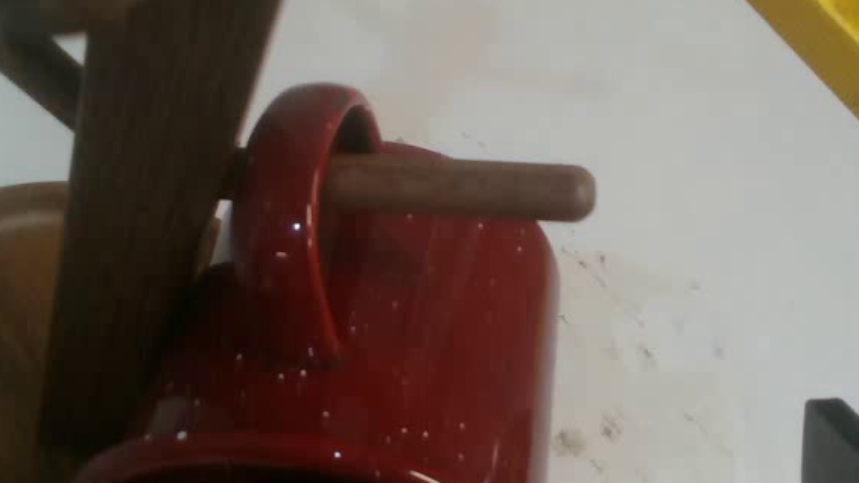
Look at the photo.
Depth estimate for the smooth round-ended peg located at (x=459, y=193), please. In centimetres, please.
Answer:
14.8 centimetres
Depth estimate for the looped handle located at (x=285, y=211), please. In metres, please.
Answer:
0.147 metres
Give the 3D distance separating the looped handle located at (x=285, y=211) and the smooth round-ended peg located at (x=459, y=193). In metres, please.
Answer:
0.028 metres
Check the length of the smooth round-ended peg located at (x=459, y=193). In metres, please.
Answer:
0.043 metres
